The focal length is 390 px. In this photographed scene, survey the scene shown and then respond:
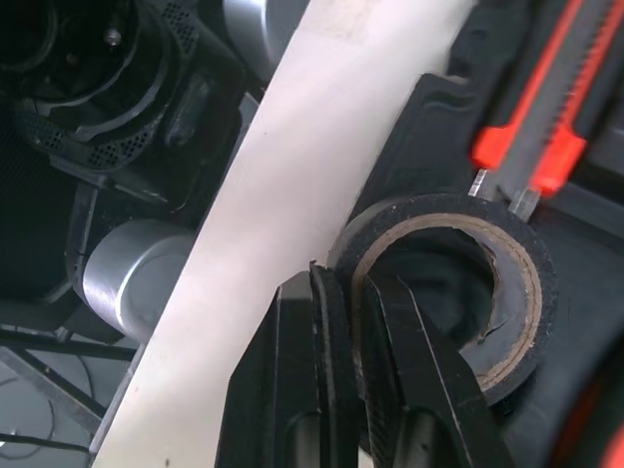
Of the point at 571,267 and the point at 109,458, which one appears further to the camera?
the point at 109,458

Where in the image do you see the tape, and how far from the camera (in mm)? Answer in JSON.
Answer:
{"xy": [540, 265], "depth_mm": 91}

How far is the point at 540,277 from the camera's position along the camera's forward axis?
0.091 m

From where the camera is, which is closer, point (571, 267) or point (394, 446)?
point (394, 446)

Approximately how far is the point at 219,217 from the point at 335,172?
0.167 feet

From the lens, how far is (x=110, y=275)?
268mm

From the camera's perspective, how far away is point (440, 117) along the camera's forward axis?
128 mm

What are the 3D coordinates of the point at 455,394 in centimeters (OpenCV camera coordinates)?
(2.2, 2.5, 5.9)

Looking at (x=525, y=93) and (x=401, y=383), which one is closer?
(x=401, y=383)

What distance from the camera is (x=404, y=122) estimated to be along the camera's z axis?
0.129 m

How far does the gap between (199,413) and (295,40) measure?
0.519 ft

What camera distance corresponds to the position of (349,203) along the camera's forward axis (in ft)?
0.495

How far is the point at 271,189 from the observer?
159 mm

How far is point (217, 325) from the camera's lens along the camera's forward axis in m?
0.152

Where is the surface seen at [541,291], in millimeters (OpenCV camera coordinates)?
(54, 14, 91)

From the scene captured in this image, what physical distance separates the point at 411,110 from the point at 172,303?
0.116 meters

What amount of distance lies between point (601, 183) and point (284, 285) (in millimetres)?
104

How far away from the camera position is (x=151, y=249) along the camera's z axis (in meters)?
0.266
